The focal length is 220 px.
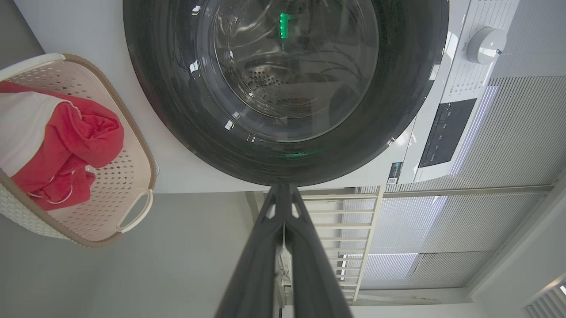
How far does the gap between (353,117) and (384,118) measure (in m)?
0.05

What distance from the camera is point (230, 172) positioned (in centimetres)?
45.7

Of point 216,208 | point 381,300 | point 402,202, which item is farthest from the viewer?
point 381,300

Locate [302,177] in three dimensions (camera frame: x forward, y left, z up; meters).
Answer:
(0.453, -0.037, -0.013)

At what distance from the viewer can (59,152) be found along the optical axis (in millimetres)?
298

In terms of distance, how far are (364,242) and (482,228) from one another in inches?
42.21

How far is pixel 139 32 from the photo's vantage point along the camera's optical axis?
31.3cm

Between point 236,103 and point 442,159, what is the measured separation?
483 mm

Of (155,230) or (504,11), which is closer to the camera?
(504,11)

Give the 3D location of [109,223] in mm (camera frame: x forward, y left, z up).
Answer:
(404, 340, -99)

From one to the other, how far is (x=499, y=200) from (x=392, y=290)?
1.88 m

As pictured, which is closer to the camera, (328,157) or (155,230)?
(328,157)

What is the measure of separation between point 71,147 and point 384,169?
0.59 m

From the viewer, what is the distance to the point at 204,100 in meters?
0.40

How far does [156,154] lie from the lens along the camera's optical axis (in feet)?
1.64

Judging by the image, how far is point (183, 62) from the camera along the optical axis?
0.35m

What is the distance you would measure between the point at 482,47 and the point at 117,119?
638 mm

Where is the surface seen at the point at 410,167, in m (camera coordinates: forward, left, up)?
(0.500, -0.292, 0.011)

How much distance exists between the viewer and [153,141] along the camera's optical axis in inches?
18.78

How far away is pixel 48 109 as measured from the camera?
0.933 feet

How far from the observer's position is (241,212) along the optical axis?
1600 millimetres

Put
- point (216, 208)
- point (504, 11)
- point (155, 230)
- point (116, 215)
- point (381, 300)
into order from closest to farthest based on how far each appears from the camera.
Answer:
1. point (504, 11)
2. point (116, 215)
3. point (155, 230)
4. point (216, 208)
5. point (381, 300)

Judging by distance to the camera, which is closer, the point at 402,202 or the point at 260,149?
the point at 260,149
